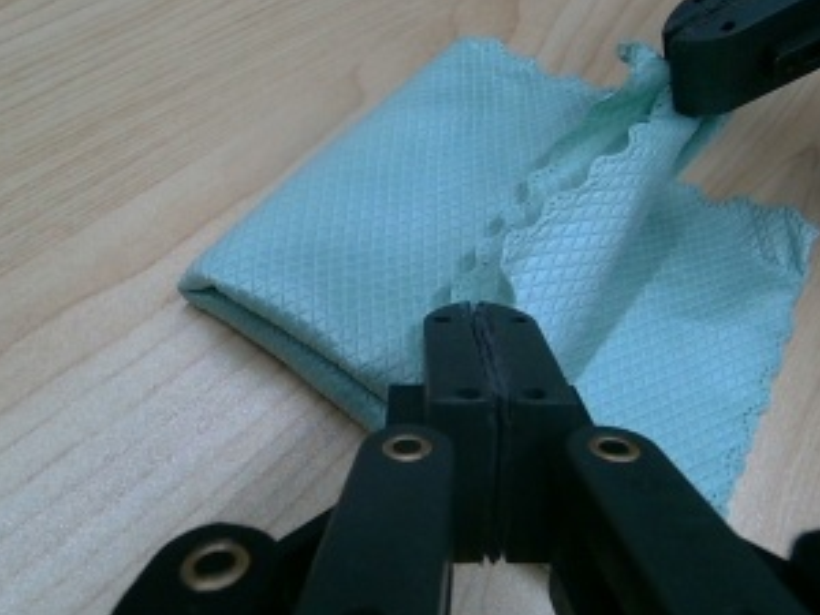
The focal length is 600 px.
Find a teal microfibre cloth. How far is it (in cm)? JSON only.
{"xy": [498, 192], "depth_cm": 14.9}
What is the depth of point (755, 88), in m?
0.136
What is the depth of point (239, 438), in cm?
12.4
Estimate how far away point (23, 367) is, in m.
0.124
